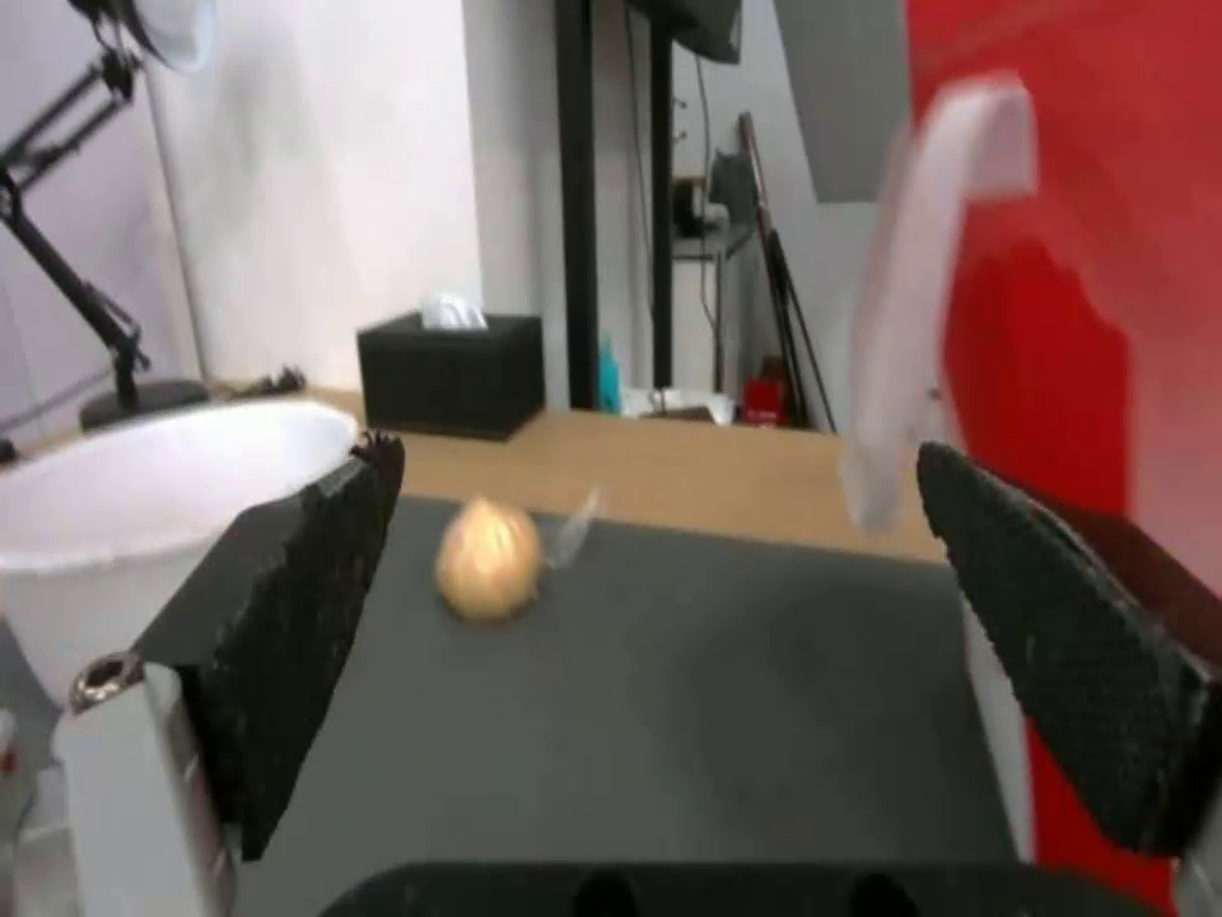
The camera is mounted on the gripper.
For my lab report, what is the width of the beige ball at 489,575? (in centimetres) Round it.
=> 7 centimetres
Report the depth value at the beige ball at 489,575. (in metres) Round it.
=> Roughly 0.44 metres from the viewpoint.
